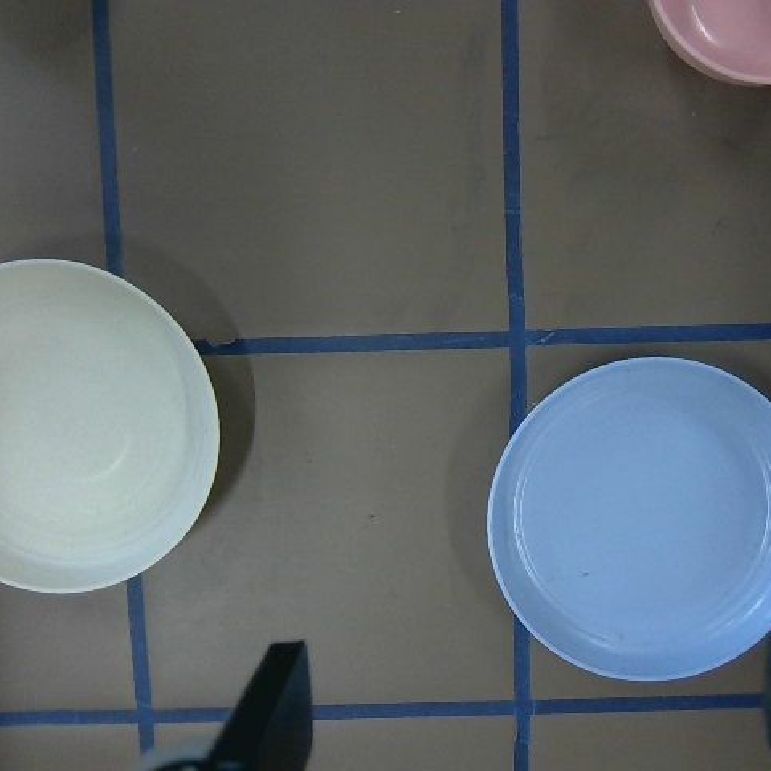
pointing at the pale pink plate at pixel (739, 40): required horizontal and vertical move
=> 5.6 inches to the right and 9.0 inches up
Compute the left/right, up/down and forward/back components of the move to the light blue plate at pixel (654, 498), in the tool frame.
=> 3.9 inches to the right, 1.9 inches down and 12.1 inches forward
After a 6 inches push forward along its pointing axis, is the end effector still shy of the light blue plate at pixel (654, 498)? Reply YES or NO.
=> YES
